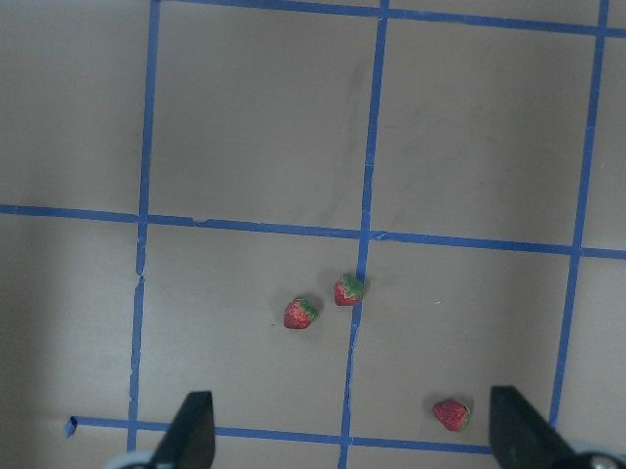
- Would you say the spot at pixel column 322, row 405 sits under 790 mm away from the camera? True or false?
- true
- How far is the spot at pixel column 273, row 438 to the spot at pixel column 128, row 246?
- ~273 mm
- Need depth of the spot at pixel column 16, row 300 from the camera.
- ~507 mm
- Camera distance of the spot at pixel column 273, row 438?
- ~521 mm
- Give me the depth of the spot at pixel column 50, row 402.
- ~516 mm
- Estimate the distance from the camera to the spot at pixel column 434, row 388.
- ~519 mm
